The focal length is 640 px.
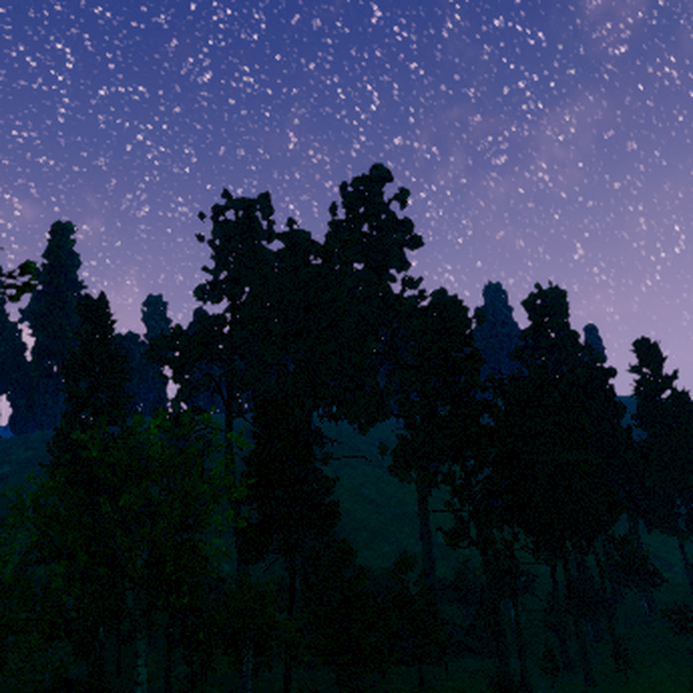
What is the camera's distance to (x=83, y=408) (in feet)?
234

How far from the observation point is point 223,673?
6860 centimetres

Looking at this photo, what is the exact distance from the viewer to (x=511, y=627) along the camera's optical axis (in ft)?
286

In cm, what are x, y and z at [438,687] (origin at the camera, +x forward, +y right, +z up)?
(6193, 711, -2889)

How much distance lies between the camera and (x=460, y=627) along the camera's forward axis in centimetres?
7878

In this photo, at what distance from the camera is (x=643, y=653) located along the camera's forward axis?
7720 cm

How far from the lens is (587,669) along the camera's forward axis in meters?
69.8

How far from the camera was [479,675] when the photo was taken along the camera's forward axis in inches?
2620

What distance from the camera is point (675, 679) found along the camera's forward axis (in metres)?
71.4

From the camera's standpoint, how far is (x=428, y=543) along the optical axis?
80735mm

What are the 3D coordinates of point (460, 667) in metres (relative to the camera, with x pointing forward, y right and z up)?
(69.57, 10.14, -30.46)

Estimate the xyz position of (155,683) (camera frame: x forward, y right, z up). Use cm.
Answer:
(6397, -1895, -3160)
